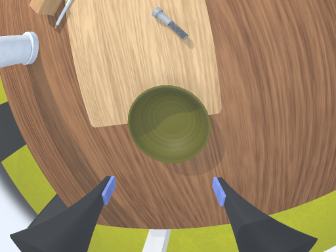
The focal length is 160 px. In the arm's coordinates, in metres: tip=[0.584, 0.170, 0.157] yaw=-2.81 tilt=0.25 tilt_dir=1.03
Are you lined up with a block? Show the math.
Block: pixel (45, 7)
Where the gripper would land: (186, 106)
Error right in the image ≈ -0.293 m
Error up in the image ≈ 0.224 m
Image right, in the arm's axes = (cos(yaw), sin(yaw)) = (cos(-2.81), sin(-2.81)) = (-0.946, -0.326)
Image up, in the arm's axes = (-sin(yaw), cos(yaw)) = (0.326, -0.946)
Move = error right × image right + error up × image up = -0.293 × (-0.946, -0.326) + 0.224 × (0.326, -0.946) = (0.350, -0.116) m
Goal = tip + move = (0.584, 0.170) + (0.350, -0.116) = (0.934, 0.054) m
Length of the move = √(0.350² + (-0.116)²) = 0.369 m
Lined up (within 0.02 m)? 0.369 ≥ 0.02, so no
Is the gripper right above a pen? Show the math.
Pen: pixel (62, 13)
Where the gripper would land: (186, 106)
Error right in the image ≈ -0.267 m
Error up in the image ≈ 0.203 m
Image right, in the arm's axes = (cos(yaw), sin(yaw)) = (cos(-2.81), sin(-2.81)) = (-0.946, -0.326)
Image up, in the arm's axes = (-sin(yaw), cos(yaw)) = (0.326, -0.946)
Move = error right × image right + error up × image up = -0.267 × (-0.946, -0.326) + 0.203 × (0.326, -0.946) = (0.319, -0.105) m
Goal = tip + move = (0.584, 0.170) + (0.319, -0.105) = (0.903, 0.065) m
Length of the move = √(0.319² + (-0.105)²) = 0.336 m
Lined up (within 0.02 m)? 0.336 ≥ 0.02, so no
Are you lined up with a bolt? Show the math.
Bolt: pixel (169, 22)
Where the gripper would land: (186, 106)
Error right in the image ≈ -0.031 m
Error up in the image ≈ 0.142 m
Image right, in the arm's axes = (cos(yaw), sin(yaw)) = (cos(-2.81), sin(-2.81)) = (-0.946, -0.326)
Image up, in the arm's axes = (-sin(yaw), cos(yaw)) = (0.326, -0.946)
Move = error right × image right + error up × image up = -0.031 × (-0.946, -0.326) + 0.142 × (0.326, -0.946) = (0.076, -0.124) m
Goal = tip + move = (0.584, 0.170) + (0.076, -0.124) = (0.660, 0.046) m
Length of the move = √(0.076² + (-0.124)²) = 0.145 m
Lined up (within 0.02 m)? 0.145 ≥ 0.02, so no
